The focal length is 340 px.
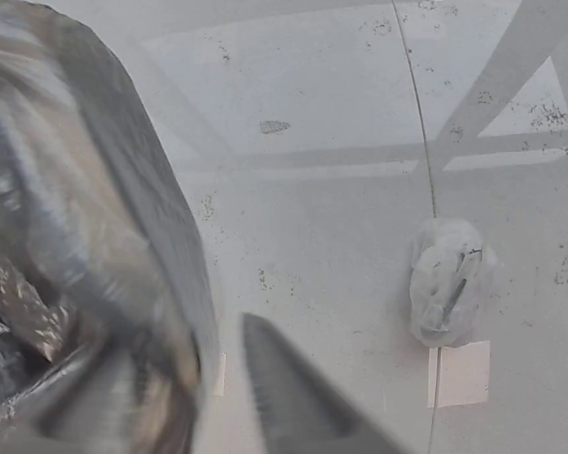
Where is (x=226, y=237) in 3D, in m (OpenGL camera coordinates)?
(-0.060, -0.012, -0.363)

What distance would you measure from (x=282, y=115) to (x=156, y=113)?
16.3 centimetres

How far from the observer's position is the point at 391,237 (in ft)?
1.116

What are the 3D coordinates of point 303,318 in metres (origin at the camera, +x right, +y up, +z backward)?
(0.021, -0.090, -0.344)

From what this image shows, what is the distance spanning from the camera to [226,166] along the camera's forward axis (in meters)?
0.371

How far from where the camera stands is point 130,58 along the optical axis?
0.409 meters

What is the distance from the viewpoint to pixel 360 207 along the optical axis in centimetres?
34.6

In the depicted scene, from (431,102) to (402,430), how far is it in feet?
1.068

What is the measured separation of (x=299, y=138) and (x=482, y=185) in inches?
7.70

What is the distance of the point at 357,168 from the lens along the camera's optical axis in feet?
1.151

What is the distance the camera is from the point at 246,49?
38.2cm

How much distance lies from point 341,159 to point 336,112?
0.052 meters

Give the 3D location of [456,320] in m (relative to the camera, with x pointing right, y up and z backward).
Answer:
(0.125, -0.070, -0.245)

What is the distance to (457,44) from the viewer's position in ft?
1.135

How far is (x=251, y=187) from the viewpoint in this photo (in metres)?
0.364

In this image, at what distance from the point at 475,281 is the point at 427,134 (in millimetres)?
165

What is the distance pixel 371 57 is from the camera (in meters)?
0.359

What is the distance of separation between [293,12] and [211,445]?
51.0 cm
